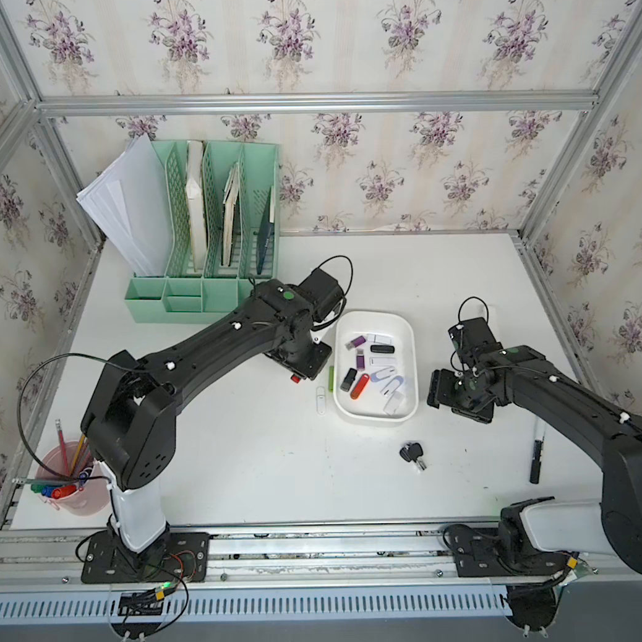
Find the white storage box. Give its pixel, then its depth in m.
(375, 370), 0.963 m
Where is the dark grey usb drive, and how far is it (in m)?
(350, 375), 0.955 m
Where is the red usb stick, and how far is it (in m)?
(356, 391), 0.936 m
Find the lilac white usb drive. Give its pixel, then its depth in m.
(388, 390), 0.931 m
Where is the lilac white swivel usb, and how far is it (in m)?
(376, 376), 0.956 m
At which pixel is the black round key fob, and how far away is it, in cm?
(414, 452), 83.2 cm
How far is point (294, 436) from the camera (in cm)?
90.2
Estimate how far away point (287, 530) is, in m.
0.775
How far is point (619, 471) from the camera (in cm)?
43.7
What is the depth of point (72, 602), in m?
0.710
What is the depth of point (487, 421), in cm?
80.8
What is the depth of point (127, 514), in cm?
55.8
